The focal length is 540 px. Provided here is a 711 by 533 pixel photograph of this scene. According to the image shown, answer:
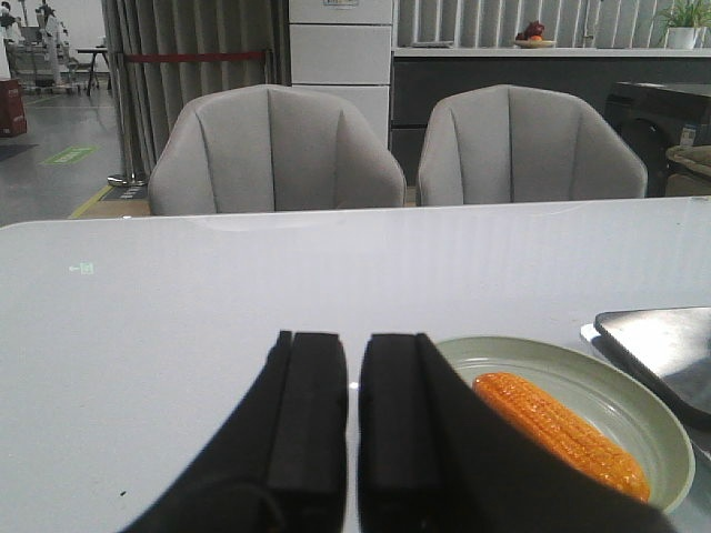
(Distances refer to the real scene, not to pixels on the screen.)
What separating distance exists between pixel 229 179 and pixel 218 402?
74.2cm

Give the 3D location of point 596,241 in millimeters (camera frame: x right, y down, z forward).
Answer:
(333, 0, 762)

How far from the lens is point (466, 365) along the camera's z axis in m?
0.45

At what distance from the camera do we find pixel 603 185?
115.7cm

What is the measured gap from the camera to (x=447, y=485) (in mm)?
73

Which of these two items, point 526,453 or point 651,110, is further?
point 651,110

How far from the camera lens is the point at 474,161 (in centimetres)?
119.8

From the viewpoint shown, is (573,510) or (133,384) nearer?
(573,510)

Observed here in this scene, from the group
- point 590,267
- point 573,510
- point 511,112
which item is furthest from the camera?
point 511,112

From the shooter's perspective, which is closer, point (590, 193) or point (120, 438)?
point (120, 438)

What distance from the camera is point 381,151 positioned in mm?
1102

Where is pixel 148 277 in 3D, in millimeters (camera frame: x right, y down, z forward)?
(-243, 41, 639)

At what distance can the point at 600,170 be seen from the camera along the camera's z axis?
1.16 meters

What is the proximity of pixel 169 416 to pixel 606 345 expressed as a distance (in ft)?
1.14

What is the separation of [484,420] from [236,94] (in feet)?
3.69

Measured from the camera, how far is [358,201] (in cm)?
111.2

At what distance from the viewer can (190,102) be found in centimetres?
111.3

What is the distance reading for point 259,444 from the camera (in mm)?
77

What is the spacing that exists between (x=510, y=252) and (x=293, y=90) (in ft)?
2.13

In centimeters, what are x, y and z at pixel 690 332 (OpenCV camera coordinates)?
(27.4, 7.4, 45.0)

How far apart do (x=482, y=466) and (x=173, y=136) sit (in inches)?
42.39

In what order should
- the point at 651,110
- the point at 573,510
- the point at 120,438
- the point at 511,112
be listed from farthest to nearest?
the point at 651,110 → the point at 511,112 → the point at 120,438 → the point at 573,510

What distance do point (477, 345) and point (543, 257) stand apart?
11.52 inches
